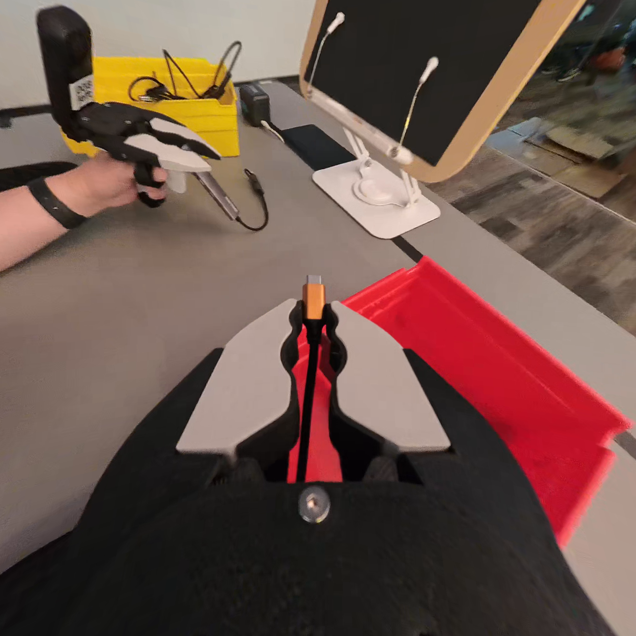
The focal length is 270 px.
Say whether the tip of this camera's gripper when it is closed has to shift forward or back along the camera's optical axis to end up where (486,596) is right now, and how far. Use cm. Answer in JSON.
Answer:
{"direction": "back", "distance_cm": 10.5}

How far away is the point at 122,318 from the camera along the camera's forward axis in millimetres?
333

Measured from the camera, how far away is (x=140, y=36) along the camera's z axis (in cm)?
203.0

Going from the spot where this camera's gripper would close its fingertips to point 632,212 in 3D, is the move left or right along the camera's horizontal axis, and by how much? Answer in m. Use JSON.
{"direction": "right", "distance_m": 2.274}

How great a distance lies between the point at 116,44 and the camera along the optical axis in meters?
1.989

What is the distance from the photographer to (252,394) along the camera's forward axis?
0.255 feet

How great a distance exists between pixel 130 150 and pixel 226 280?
0.176 m

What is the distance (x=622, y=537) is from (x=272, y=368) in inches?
15.43

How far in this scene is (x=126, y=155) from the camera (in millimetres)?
304

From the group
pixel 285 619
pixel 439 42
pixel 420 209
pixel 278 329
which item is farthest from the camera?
pixel 420 209

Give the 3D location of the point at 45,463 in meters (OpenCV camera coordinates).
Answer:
(-0.251, 0.134, 0.246)

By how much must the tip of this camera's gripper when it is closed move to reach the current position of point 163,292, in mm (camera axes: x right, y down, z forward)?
(-207, -28, 214)

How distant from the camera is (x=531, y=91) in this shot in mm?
3318

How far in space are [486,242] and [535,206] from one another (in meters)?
1.972

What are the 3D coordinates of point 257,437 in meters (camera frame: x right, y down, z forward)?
(-0.015, 0.030, 0.066)

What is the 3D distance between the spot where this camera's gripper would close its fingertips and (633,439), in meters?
0.417

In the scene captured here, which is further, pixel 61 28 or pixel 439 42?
pixel 439 42

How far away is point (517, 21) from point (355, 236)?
0.899ft

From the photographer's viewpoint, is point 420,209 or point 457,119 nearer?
point 457,119

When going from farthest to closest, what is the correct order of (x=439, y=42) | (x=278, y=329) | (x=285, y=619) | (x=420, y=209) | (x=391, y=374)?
1. (x=420, y=209)
2. (x=439, y=42)
3. (x=278, y=329)
4. (x=391, y=374)
5. (x=285, y=619)

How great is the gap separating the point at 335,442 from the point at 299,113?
0.835 metres

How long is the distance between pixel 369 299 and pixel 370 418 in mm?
208

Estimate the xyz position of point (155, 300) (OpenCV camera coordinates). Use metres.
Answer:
(-0.214, -0.023, 0.352)

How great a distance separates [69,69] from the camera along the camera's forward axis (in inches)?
10.63

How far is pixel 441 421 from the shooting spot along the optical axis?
0.070 m

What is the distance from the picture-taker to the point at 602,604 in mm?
225

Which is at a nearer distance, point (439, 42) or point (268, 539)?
point (268, 539)
